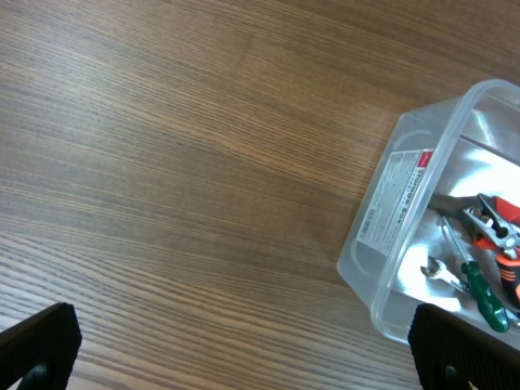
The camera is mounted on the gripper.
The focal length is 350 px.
Measured left/right from the fingertips, the orange-and-black-handled steel pliers sit 0.241 m to the right.
The left/right displacement of the screwdriver relative to the tool tip is 0.231 m to the right.
To line the gripper up with the container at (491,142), it needs to move 0.234 m to the right.
The container sits 0.335 m from the camera.
Looking down the gripper's axis, the fingertips are behind the orange-and-black-handled steel pliers by 0.209 m.
The screwdriver lies ahead of the gripper tips, along the gripper axis, by 0.180 m.
